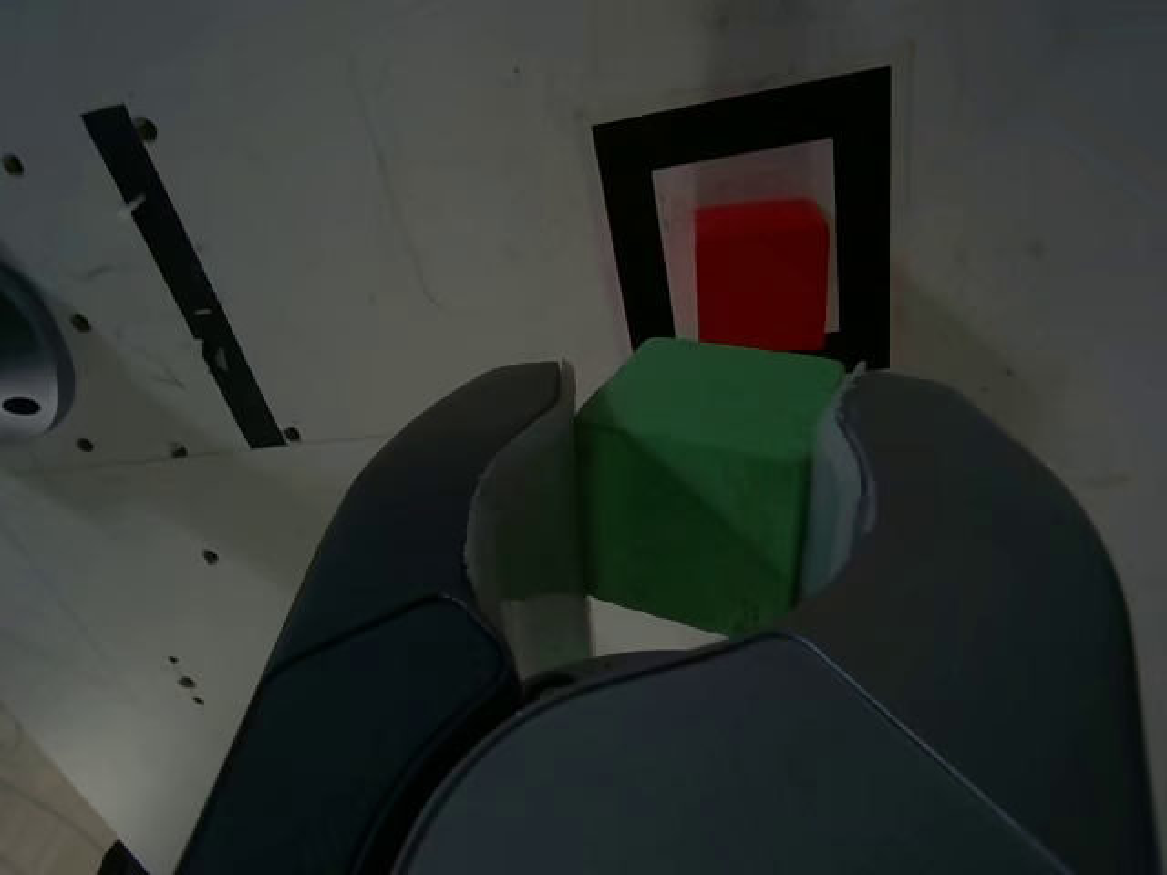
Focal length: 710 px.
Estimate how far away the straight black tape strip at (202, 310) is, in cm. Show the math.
True size ≈ 14.9 cm
Edges: (102, 110), (270, 446)
Size in pixels = √((270 − 102)² + (446 − 110)²) = 376 px
Depth = focal length × true size / size in pixels = 710 × 14.9 / 376 = 28.1 cm
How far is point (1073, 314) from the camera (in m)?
0.254
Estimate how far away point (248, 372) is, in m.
0.317
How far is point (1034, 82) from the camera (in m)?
0.221
